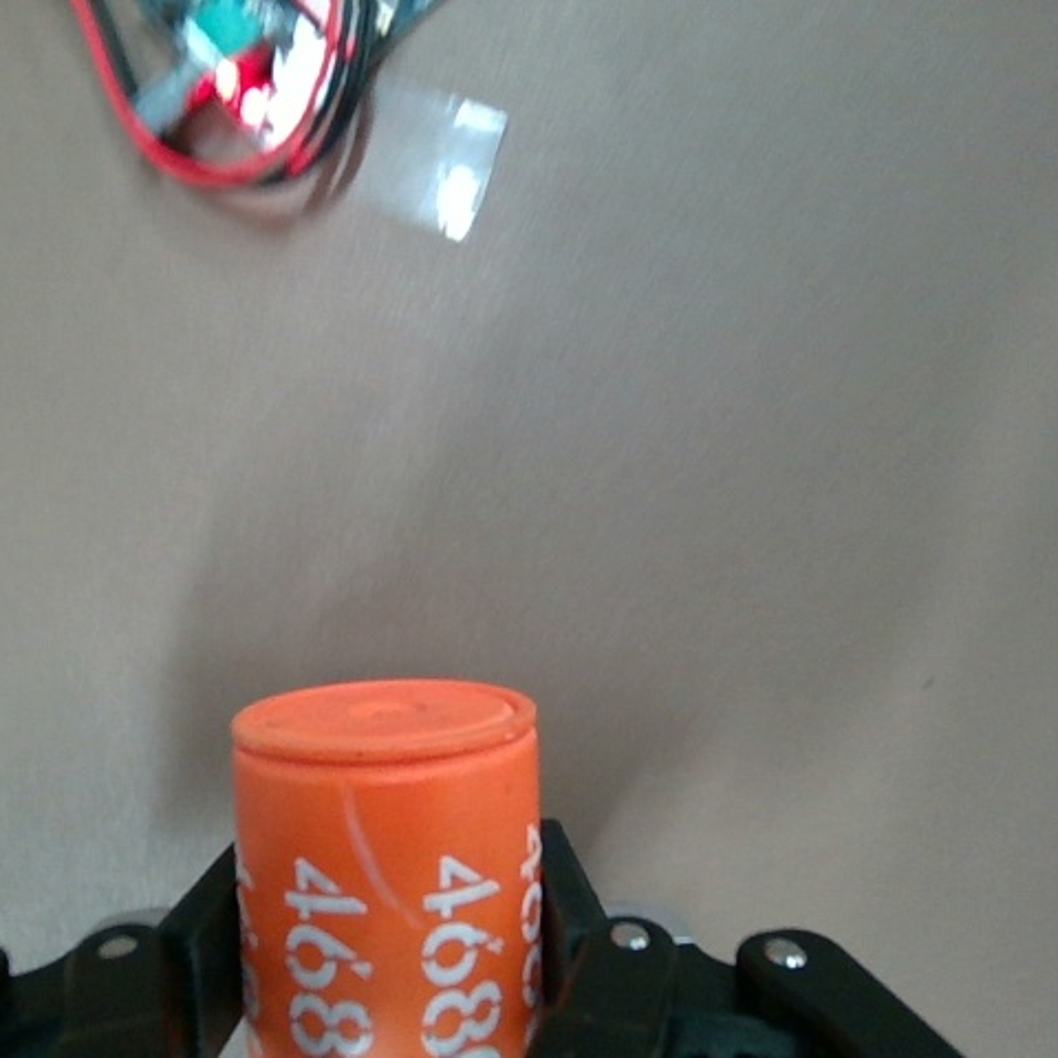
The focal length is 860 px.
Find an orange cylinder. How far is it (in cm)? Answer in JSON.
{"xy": [391, 792], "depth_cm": 11.3}
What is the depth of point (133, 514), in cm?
15.8
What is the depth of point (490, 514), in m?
0.163
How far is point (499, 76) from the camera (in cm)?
16.2
